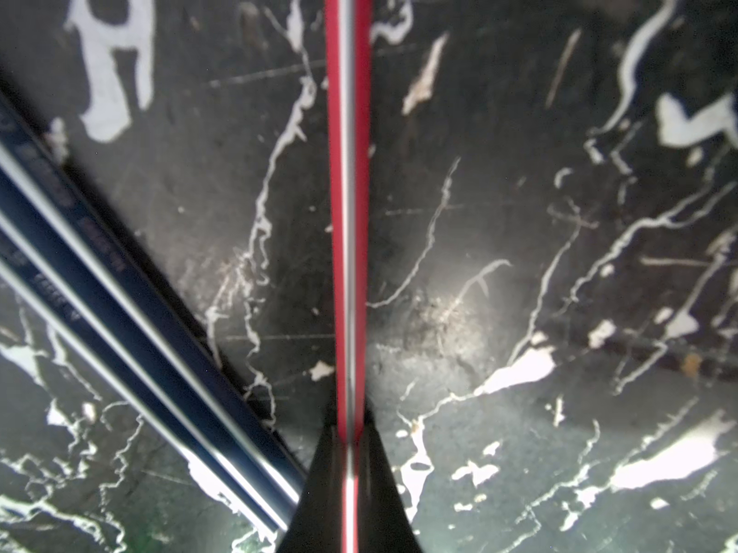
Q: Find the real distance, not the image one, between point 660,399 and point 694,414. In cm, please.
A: 1.5 centimetres
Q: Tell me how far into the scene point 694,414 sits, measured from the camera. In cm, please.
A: 10.2 centimetres
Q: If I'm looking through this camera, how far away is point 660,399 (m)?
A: 0.098 metres
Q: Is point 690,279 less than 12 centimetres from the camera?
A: yes
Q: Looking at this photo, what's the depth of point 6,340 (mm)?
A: 71 millimetres
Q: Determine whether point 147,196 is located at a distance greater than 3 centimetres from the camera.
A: yes
